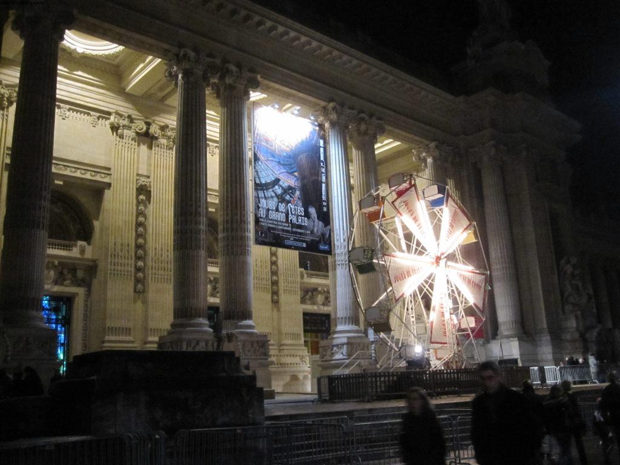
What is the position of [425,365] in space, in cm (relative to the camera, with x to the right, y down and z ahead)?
(384, 441, 2019)

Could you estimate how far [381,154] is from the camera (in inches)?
1255

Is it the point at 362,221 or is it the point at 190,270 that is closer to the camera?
the point at 190,270

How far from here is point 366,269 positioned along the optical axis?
19422 millimetres

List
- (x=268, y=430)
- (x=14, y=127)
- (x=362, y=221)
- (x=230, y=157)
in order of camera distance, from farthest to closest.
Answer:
(x=362, y=221)
(x=230, y=157)
(x=14, y=127)
(x=268, y=430)

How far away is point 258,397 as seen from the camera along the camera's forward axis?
9055 mm

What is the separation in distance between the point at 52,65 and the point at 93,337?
9.86m

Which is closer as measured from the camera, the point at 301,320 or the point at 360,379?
the point at 360,379

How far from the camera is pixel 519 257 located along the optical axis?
28.4m

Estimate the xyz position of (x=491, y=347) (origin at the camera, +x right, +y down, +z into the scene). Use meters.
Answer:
(8.15, 5.14, 27.28)

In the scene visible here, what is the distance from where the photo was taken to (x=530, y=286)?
91.9 feet

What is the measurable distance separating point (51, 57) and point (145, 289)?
30.7 feet

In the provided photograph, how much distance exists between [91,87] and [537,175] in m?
21.2

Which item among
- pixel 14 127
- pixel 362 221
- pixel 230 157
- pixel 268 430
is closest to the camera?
pixel 268 430

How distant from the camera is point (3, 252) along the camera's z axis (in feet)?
50.4

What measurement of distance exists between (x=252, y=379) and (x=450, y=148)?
71.3 feet

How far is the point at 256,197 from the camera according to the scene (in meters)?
20.3

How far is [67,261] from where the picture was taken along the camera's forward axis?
22219 mm

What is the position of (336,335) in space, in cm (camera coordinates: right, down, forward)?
(97, 368, 2184)

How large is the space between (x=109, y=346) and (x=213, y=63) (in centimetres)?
1046

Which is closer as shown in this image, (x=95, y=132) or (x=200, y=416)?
(x=200, y=416)

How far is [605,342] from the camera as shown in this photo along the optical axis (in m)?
30.2

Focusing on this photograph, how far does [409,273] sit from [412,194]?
116 inches
